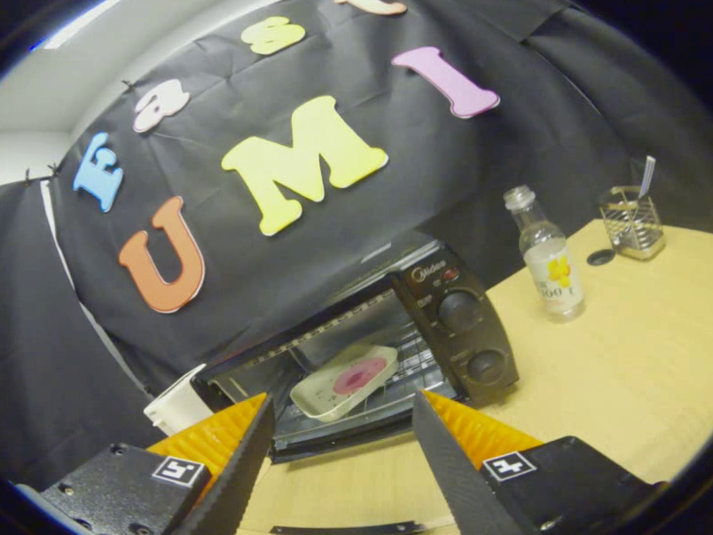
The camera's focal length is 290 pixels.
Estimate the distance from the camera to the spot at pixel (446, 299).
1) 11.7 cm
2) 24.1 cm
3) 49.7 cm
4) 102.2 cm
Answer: 2)
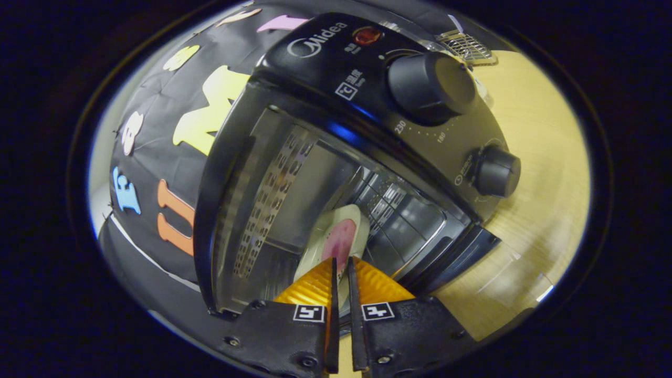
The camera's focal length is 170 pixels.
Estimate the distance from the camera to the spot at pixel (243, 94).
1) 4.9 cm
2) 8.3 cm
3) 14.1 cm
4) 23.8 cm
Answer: 1)
